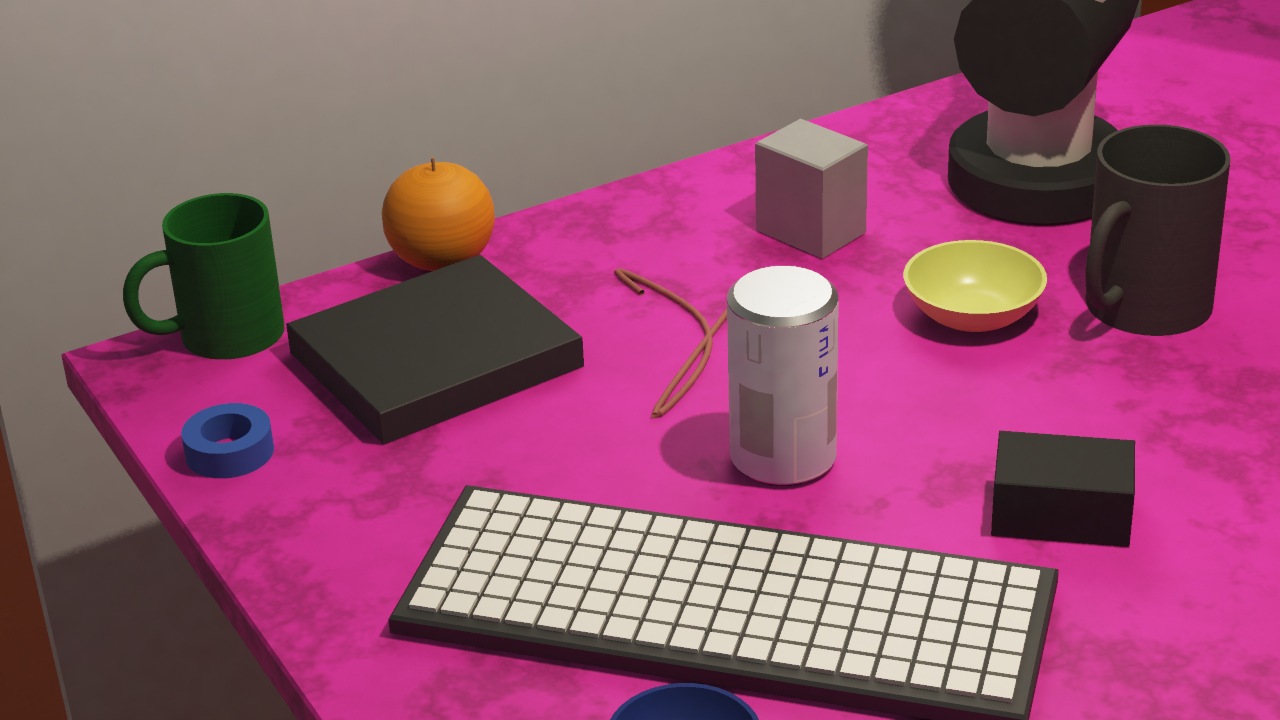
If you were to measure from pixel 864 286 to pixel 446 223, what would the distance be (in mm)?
292

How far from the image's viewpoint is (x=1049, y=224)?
165.6 cm

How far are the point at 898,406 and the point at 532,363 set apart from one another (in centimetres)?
23.8

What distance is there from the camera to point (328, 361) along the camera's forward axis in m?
1.50

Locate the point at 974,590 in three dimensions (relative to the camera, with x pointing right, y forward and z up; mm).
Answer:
(187, 1289, -129)

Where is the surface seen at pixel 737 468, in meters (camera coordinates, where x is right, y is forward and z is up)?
(0.060, 1.414, -0.067)

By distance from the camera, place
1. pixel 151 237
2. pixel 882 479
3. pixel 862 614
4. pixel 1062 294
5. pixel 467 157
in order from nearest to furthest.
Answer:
1. pixel 862 614
2. pixel 882 479
3. pixel 1062 294
4. pixel 151 237
5. pixel 467 157

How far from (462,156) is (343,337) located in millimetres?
419

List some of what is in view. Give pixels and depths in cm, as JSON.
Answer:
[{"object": "can", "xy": [782, 375], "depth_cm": 135.7}]

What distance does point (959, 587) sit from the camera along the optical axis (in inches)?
50.84

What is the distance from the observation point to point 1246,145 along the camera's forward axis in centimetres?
174.7

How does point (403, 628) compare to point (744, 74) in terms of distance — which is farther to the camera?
point (744, 74)

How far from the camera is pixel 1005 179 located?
5.402 ft

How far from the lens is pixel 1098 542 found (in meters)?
1.34

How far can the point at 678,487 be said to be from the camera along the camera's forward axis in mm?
1409

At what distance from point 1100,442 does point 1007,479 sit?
6.9 centimetres

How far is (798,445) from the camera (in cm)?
138.5

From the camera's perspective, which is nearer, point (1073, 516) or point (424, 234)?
point (1073, 516)
